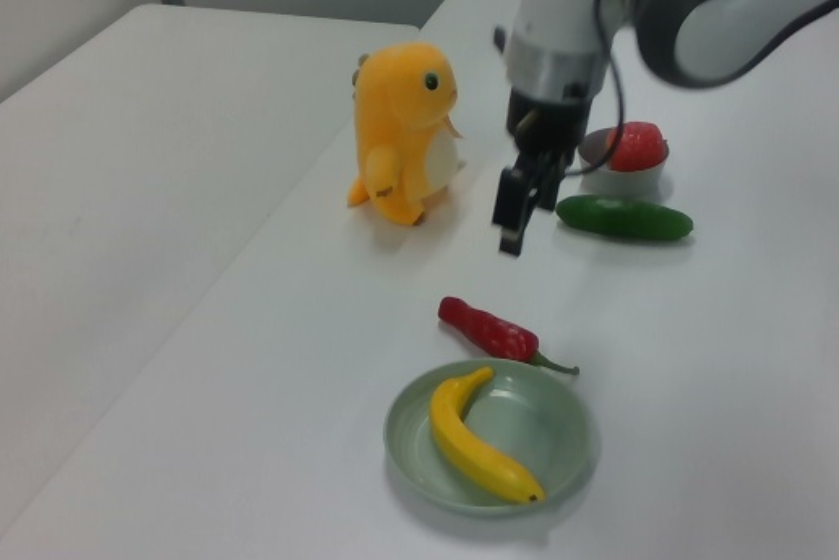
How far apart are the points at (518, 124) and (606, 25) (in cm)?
11.9
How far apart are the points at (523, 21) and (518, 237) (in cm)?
20.8
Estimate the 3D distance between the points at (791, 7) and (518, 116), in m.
0.249
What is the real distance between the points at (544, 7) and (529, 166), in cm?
15.2
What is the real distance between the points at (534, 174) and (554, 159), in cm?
4.8
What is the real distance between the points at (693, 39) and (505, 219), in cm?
25.2
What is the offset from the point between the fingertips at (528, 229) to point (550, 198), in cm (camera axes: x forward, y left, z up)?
2.0, -2.6, 3.2
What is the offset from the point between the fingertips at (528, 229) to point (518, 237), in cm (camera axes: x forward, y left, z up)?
-5.3, 1.6, -0.9
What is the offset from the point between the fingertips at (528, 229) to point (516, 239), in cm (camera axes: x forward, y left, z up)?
-5.3, 1.7, -1.0
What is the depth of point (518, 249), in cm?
94.6
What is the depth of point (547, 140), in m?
0.885
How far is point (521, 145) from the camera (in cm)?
89.9
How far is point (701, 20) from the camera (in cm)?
72.1
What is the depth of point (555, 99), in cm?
86.6
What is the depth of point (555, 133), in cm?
88.0
